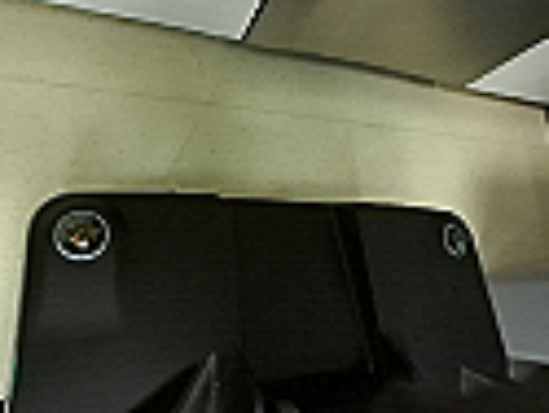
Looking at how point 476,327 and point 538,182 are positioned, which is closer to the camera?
point 476,327

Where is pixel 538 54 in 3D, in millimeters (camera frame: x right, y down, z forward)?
(628, -362, 954)

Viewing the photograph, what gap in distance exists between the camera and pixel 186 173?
79.7 centimetres

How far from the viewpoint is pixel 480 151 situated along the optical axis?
46.45 inches

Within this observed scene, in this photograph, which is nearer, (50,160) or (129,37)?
(50,160)

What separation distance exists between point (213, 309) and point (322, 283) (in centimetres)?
17.3

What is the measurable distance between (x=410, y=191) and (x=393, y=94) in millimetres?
272

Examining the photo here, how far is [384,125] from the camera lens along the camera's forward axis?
1.046 meters

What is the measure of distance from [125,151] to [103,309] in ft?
1.343

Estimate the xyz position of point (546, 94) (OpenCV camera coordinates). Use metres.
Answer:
(0.780, -0.322, 1.148)

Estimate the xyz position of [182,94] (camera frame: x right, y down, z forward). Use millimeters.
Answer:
(-193, -234, 832)

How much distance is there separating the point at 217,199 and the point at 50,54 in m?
0.503

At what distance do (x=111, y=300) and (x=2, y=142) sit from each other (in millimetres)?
438

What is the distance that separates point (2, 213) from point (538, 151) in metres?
1.456

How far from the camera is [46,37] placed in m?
0.748

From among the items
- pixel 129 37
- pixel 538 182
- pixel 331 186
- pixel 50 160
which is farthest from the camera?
pixel 538 182

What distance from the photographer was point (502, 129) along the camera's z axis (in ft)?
4.077

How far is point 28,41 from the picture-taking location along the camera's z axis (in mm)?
734

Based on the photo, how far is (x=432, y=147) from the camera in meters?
1.103

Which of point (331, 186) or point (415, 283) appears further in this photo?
point (331, 186)

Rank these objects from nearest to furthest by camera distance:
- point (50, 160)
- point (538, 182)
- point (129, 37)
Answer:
point (50, 160)
point (129, 37)
point (538, 182)

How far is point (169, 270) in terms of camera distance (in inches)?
18.12

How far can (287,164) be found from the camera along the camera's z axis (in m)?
0.897
